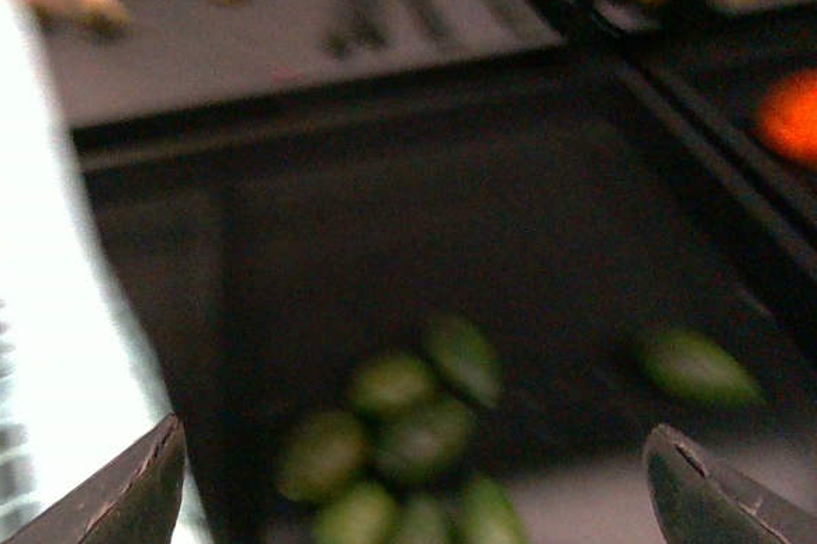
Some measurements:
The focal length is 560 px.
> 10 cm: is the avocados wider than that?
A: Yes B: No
B
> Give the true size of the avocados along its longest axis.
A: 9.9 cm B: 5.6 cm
A
